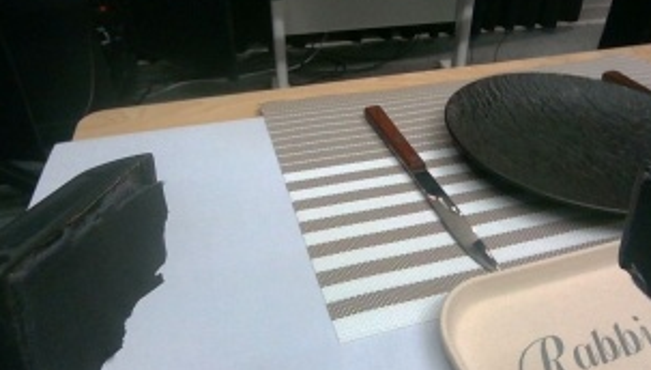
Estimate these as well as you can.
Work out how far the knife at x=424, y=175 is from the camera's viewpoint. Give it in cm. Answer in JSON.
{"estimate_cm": 33.6}
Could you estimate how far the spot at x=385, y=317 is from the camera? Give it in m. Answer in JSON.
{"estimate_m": 0.245}
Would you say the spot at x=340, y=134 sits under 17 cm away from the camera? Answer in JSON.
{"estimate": false}
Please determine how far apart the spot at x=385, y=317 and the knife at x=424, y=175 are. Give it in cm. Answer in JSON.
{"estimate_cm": 12.5}
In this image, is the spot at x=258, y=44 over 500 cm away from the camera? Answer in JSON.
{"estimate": false}
